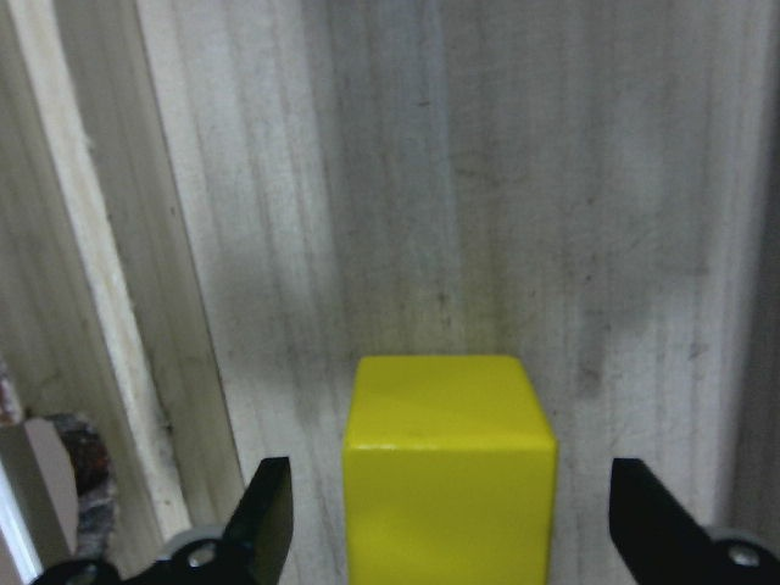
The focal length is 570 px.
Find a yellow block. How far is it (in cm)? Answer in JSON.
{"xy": [451, 441], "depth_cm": 12.4}
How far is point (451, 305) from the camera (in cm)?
16.6
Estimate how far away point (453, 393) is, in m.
0.145
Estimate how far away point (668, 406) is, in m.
0.177
